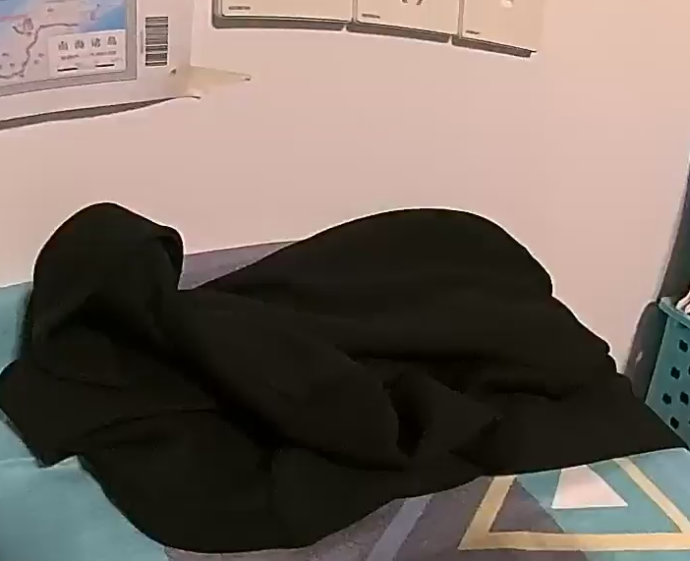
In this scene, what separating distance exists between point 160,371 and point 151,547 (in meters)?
0.12

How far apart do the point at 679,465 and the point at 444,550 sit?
0.19m

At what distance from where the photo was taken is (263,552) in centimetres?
24.5

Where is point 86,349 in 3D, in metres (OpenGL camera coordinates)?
(-0.153, -0.038, -0.335)

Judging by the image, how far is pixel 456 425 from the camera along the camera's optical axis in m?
0.31

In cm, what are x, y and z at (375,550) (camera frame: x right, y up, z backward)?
(1.7, -12.1, -25.4)

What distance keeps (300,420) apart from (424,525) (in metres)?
0.08

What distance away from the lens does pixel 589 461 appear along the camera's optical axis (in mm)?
330

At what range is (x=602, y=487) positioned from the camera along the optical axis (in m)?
0.31

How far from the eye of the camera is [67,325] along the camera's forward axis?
33.6 centimetres

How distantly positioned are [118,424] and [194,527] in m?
0.09

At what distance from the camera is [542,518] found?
0.28 meters

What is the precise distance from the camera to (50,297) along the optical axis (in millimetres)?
329

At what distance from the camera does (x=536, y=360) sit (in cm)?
38.7
